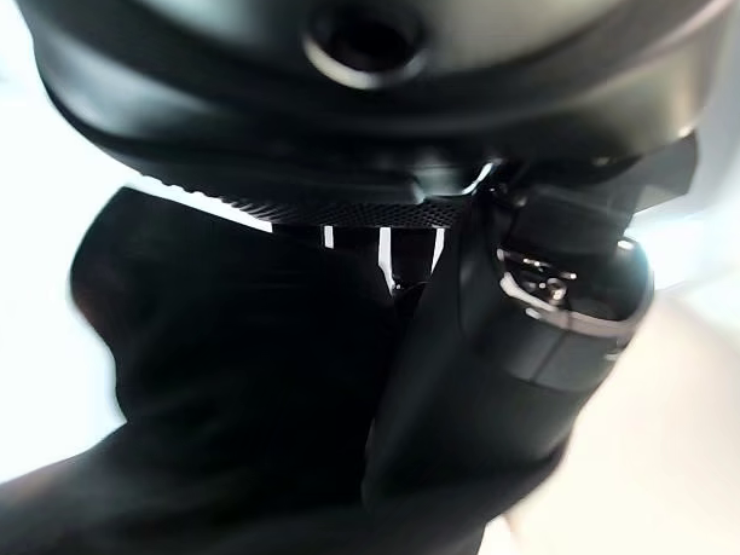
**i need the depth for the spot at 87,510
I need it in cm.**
It's 7.3 cm away.

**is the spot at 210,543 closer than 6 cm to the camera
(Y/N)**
N

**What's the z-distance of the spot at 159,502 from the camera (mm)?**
Maybe 73 mm.

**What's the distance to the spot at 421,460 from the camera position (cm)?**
I'd estimate 7.0 cm.

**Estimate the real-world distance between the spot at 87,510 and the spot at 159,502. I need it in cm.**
About 1.4 cm, straight-line.

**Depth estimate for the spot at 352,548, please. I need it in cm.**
Roughly 7.5 cm from the viewpoint.

